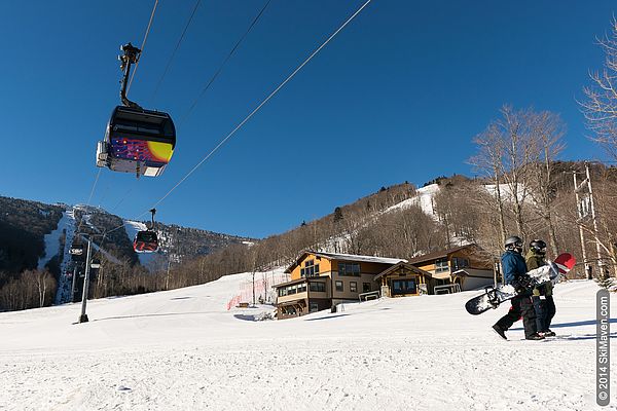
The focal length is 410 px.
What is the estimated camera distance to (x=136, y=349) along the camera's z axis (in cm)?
824

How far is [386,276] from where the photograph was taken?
4841 centimetres

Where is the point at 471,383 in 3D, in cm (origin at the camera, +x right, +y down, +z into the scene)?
(159, 174, 401)

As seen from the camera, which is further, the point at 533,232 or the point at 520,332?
the point at 533,232

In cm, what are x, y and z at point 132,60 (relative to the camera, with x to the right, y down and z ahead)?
(-488, -403, 1139)

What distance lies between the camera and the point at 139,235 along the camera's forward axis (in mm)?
24406

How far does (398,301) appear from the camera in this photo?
30406mm

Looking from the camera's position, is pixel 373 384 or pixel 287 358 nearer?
pixel 373 384

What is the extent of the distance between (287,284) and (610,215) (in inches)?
1611

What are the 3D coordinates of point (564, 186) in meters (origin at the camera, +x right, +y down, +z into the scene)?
(19.17, -1.43, 30.89)

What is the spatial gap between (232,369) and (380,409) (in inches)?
91.8

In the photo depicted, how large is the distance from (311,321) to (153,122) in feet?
32.6

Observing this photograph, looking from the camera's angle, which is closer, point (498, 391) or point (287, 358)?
point (498, 391)

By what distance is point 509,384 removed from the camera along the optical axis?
3912 mm

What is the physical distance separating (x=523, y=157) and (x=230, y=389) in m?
30.9

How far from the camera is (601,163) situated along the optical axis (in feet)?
44.5

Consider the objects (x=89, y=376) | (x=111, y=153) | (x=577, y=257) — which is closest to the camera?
(x=89, y=376)

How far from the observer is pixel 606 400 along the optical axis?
3.28 metres

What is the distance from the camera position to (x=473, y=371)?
14.6ft

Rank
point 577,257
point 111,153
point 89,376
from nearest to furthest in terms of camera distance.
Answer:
point 89,376 → point 111,153 → point 577,257

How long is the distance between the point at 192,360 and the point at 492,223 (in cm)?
3404

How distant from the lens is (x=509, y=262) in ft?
23.2

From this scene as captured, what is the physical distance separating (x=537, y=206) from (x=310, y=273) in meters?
30.2
